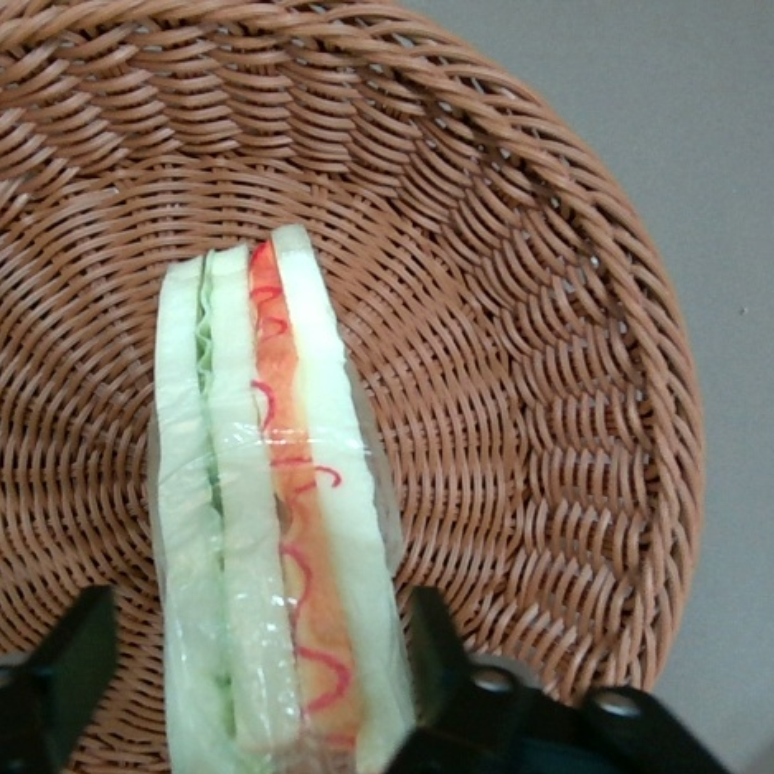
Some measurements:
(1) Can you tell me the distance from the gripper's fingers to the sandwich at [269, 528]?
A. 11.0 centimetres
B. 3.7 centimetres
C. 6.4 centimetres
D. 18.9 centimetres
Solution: B
